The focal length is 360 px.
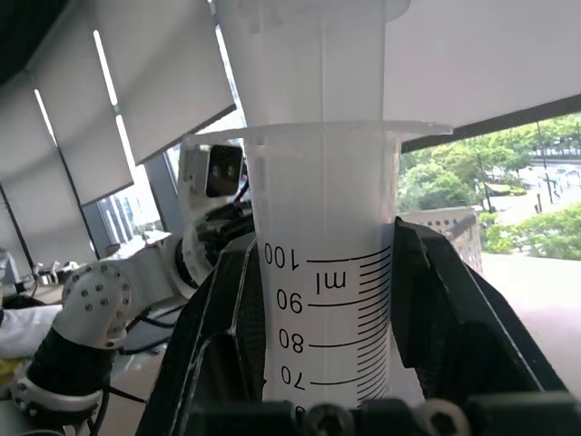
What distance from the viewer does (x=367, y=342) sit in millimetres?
86

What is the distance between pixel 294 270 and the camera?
0.081 metres

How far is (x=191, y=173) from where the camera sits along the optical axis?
28.8 cm

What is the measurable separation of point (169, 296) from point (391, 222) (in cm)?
27.1

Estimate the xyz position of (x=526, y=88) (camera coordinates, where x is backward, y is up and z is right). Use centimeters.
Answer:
(-63.5, 23.2, 43.3)

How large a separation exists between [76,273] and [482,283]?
1.083 feet

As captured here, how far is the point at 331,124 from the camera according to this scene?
0.229ft

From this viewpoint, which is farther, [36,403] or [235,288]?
[36,403]

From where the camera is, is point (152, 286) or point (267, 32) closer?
point (267, 32)

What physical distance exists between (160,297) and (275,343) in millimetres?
254

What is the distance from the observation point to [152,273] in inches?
12.20

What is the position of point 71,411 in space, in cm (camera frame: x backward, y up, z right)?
(-30.7, -16.8, -18.5)

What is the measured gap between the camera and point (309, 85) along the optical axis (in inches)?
2.98

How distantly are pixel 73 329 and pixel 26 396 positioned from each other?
7.0 centimetres

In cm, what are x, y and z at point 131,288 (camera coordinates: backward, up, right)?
(-31.1, -6.1, -13.4)

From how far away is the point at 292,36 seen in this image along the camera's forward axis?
0.073 m

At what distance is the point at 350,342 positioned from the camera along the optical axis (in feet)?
0.277

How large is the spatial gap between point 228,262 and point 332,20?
5.4 centimetres

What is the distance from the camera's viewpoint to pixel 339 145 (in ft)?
0.237

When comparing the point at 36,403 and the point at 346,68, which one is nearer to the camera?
the point at 346,68

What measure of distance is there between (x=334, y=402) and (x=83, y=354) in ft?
0.954
